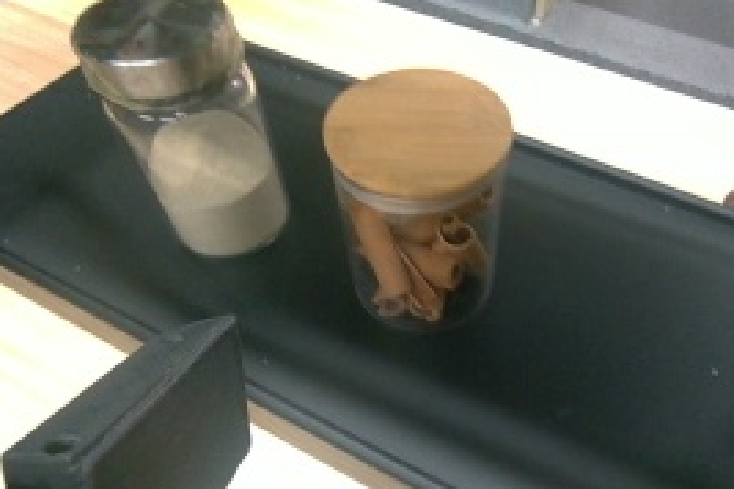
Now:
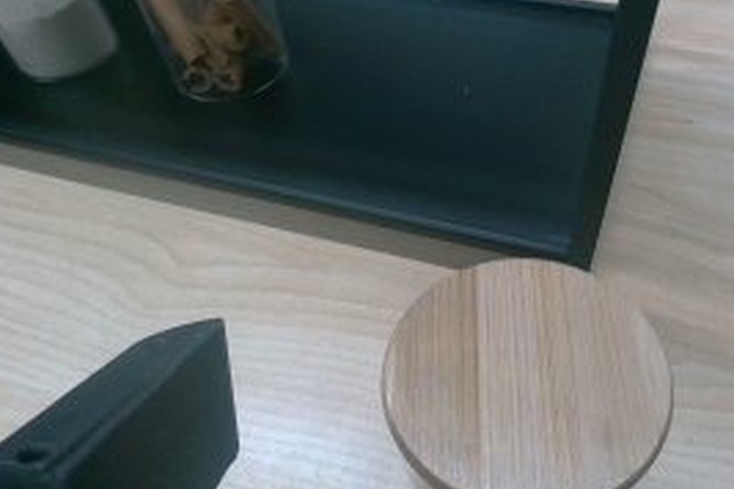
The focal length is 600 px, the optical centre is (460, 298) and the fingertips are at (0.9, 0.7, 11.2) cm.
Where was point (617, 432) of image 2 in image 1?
out of view
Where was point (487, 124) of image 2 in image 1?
out of view
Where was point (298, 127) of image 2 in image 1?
[506, 394]
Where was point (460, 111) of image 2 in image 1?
[709, 408]
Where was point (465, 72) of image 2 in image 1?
[716, 345]
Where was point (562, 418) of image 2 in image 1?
out of view
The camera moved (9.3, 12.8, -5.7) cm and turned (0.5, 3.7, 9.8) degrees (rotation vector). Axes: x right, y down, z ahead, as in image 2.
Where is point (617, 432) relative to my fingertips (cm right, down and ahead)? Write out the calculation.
In image 1: out of view, so can't triangulate
Estimated depth ~ 12.9 cm
Right of the camera = (x - centre x) * depth / focal length = (617 - 460) * 12.9 / 600 = 3.4 cm
Down from the camera = (y - centre y) * depth / focal length = (432 - 298) * 12.9 / 600 = 2.9 cm
From the fingertips = (right, down, depth) - fingertips = (3.4, 2.9, 12.9) - (0.9, 0.7, 11.2) = (2.5, 2.2, 1.7) cm
Would closing now pinch that exact spot? no
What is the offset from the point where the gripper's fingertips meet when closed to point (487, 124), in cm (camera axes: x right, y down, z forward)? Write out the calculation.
In image 1: out of view, so can't triangulate
Estimated depth ~ 30.4 cm
Right of the camera = (x - centre x) * depth / focal length = (487 - 460) * 30.4 / 600 = 1.4 cm
Down from the camera = (y - centre y) * depth / focal length = (124 - 298) * 30.4 / 600 = -8.8 cm
From the fingertips = (right, down, depth) - fingertips = (1.4, -8.8, 30.4) - (0.9, 0.7, 11.2) = (0.5, -9.5, 19.2) cm
Would closing now pinch that exact spot? no
